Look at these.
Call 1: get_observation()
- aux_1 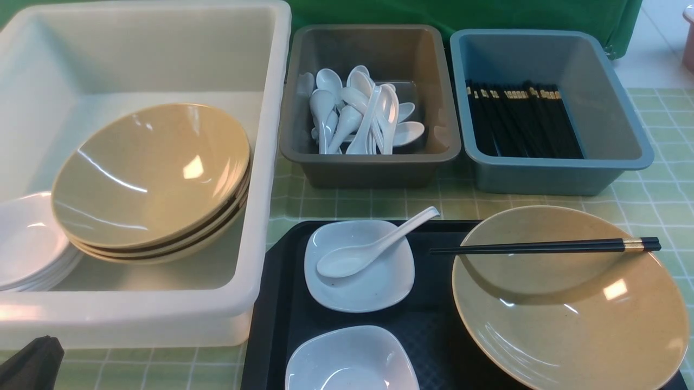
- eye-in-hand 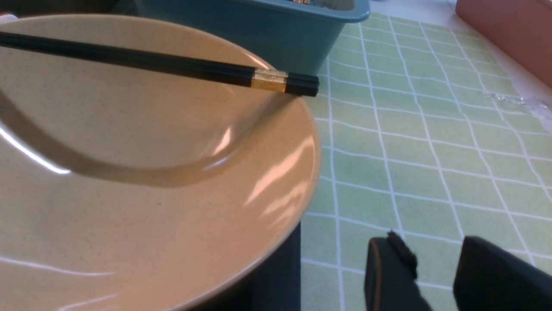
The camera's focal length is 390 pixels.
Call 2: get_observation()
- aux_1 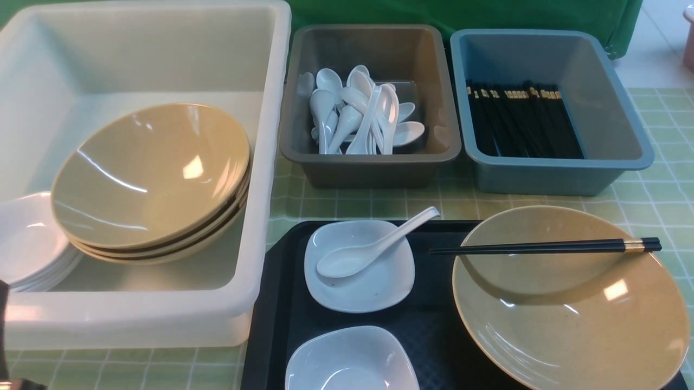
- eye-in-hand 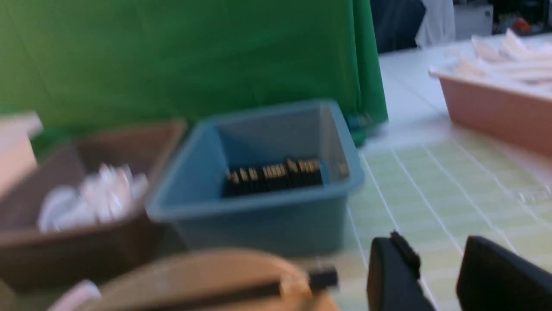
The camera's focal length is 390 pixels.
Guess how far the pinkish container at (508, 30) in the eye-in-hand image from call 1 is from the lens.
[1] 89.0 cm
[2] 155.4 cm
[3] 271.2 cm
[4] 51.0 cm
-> 4
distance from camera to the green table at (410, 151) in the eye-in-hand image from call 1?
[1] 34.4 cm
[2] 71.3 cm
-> 1
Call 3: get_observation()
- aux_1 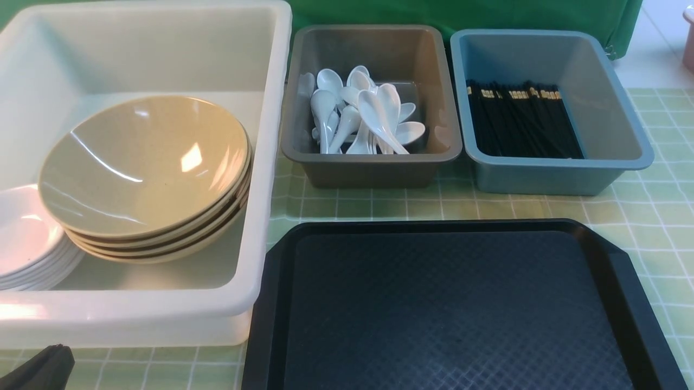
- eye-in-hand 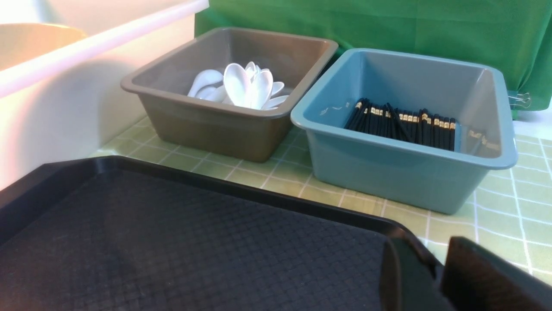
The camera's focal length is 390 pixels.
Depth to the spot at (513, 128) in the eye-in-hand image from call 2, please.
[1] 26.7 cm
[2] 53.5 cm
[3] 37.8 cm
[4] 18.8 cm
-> 2
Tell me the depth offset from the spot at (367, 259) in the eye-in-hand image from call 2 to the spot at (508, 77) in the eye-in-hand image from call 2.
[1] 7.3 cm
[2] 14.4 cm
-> 2
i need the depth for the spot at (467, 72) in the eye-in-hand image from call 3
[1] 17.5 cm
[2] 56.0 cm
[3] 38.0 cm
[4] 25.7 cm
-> 2
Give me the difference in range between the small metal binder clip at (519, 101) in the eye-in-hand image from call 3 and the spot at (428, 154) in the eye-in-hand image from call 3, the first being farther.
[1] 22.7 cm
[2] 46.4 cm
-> 1
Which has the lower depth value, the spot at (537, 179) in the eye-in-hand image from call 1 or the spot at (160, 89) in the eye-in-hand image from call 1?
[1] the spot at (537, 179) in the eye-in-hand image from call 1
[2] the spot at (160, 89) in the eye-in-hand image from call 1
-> 2
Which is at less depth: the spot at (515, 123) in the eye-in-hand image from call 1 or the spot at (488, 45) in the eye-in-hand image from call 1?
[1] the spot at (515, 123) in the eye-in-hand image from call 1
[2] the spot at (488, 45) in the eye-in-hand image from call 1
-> 1
